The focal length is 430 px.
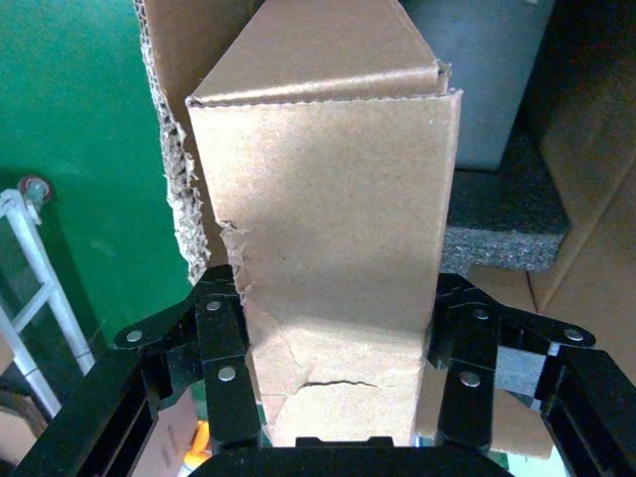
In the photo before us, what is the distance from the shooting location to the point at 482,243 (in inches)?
15.46

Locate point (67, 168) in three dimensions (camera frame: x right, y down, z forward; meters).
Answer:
(-0.787, -0.220, 1.298)

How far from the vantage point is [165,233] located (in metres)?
1.397

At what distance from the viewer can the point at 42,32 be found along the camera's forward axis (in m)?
1.051

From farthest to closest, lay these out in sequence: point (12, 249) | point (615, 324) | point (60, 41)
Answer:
point (12, 249) > point (60, 41) > point (615, 324)

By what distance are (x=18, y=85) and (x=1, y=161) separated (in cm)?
30.8

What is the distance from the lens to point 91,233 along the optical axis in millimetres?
1449

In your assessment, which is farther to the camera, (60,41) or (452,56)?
(60,41)

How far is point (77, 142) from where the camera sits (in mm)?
1231

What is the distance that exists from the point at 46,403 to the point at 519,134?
5.155 feet

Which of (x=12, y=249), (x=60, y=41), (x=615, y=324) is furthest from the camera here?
(x=12, y=249)

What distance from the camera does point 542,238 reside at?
37.8cm

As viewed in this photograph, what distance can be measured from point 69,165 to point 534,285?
133.1cm

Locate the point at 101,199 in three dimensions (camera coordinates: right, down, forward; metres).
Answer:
(-0.700, -0.127, 1.350)

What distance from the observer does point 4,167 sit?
1.334m

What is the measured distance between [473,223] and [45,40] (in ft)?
3.879

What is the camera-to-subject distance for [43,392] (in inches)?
53.24

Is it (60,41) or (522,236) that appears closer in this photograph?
(522,236)

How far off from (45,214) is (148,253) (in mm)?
384

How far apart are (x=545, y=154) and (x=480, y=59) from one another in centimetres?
12.1

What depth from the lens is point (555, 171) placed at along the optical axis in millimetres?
427

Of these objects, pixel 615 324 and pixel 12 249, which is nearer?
pixel 615 324

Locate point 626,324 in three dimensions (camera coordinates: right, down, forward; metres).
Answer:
(0.203, 0.057, 0.298)
